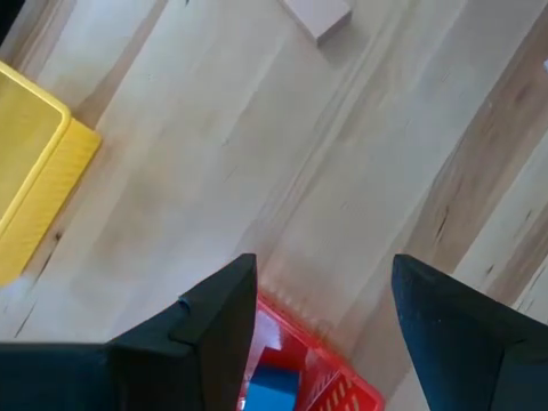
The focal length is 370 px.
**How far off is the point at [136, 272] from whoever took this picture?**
27.7 centimeters

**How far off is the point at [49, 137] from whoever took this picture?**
28.3 centimeters

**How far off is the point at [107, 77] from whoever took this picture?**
27.8 centimeters

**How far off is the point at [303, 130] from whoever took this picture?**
25.7 centimeters

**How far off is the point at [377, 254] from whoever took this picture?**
25.1 centimeters

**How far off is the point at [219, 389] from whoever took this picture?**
6.9 centimeters

